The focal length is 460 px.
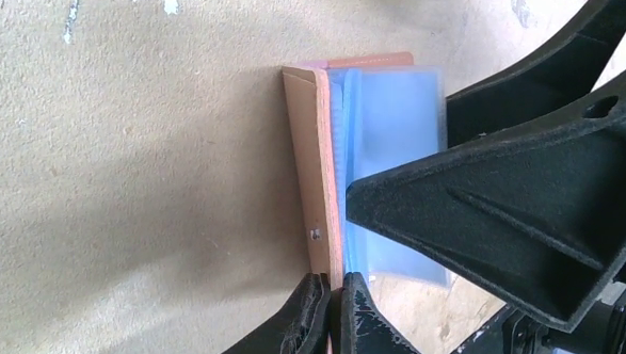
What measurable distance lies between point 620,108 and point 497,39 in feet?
0.714

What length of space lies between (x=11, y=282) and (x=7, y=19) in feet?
0.229

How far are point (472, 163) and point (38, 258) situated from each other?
128mm

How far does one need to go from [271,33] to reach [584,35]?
117mm

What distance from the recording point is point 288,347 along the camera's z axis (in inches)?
3.28

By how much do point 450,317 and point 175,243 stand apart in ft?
0.740

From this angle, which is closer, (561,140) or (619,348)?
(561,140)

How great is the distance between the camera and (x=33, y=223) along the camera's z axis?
13.6 cm

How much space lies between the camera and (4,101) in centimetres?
12.9

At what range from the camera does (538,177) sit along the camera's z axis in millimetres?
126

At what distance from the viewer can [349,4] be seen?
20.8 cm

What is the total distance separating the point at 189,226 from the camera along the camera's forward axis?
0.553 ft

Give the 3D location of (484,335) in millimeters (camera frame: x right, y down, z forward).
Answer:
(141, 130, 356)

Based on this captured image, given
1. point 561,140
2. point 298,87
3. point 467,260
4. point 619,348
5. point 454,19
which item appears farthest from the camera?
point 619,348

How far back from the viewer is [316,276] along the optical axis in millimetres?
136

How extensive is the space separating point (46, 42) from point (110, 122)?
2.6cm

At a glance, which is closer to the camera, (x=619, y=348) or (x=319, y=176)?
(x=319, y=176)

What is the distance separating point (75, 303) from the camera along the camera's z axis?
0.479 ft

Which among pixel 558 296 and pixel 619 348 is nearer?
pixel 558 296

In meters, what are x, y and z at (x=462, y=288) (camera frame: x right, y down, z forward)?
(0.110, 0.082, 0.323)

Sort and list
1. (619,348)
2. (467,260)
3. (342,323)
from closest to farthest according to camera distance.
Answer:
(342,323) → (467,260) → (619,348)

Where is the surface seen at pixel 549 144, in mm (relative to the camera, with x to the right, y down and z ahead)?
(65, -9, 120)

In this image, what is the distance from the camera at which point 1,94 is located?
0.420ft
